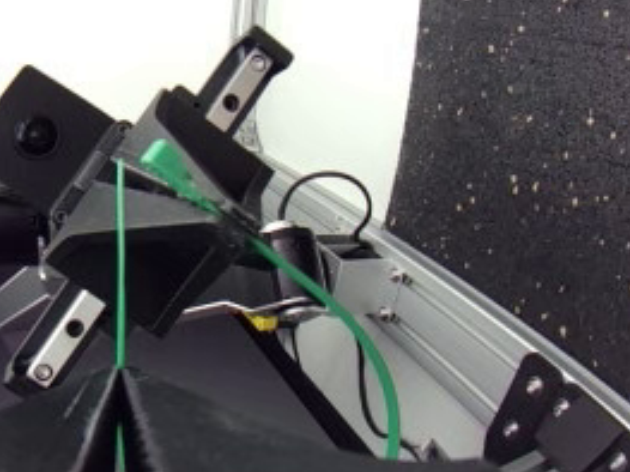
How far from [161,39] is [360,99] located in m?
0.34

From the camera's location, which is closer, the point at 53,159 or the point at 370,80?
the point at 53,159

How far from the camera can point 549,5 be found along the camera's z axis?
0.37 meters

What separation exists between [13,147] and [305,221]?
476mm

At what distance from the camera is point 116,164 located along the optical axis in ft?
0.57

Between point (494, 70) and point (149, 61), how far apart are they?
52.1 centimetres

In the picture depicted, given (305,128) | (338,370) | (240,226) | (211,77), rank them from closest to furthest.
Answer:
(240,226) < (211,77) < (338,370) < (305,128)

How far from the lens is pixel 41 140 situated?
0.609 feet

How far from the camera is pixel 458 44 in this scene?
0.46m

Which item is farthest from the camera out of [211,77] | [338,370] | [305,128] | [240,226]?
[305,128]

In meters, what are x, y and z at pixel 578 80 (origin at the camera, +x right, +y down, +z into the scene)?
(0.203, -0.108, 0.358)

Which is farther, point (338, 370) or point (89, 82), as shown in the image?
point (89, 82)

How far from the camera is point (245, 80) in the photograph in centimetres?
19.9

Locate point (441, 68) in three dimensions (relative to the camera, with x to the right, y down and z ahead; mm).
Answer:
(124, -148, 477)

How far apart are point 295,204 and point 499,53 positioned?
0.33m

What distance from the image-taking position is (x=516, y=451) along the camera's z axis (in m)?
0.37

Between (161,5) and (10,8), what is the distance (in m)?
0.22

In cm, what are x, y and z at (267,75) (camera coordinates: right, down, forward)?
(-1.7, -6.2, 20.7)

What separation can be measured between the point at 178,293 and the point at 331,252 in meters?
0.35

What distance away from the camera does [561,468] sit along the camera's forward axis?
0.942 feet

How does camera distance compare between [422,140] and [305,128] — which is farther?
[305,128]

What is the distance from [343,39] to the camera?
61.7 cm

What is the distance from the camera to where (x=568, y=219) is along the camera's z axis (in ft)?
1.23
